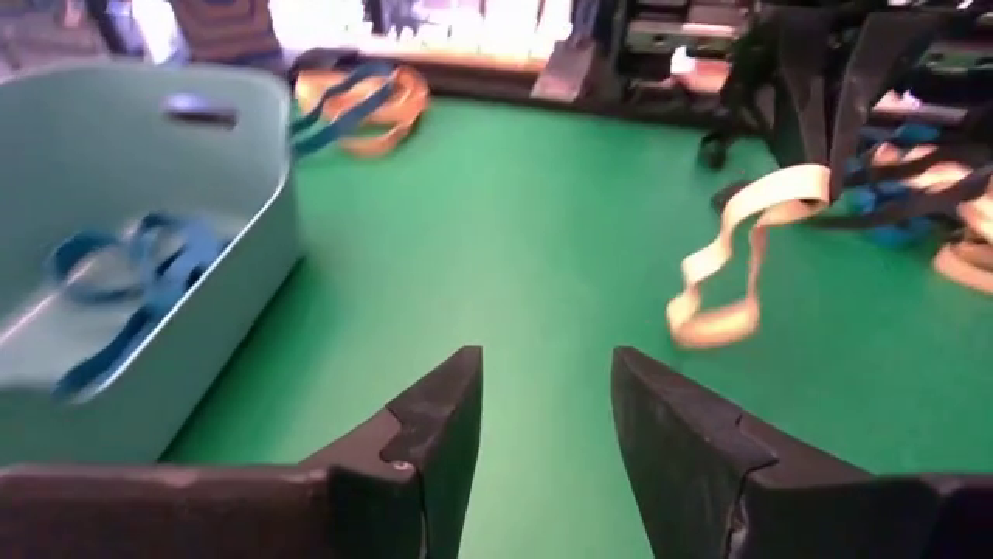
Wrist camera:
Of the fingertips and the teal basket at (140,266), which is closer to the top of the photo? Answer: the teal basket at (140,266)
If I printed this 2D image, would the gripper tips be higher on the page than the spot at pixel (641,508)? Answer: yes
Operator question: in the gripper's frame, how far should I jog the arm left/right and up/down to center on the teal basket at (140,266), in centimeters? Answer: left by 24.4 cm, then down by 4.4 cm
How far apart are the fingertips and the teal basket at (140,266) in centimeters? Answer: 32.4 cm
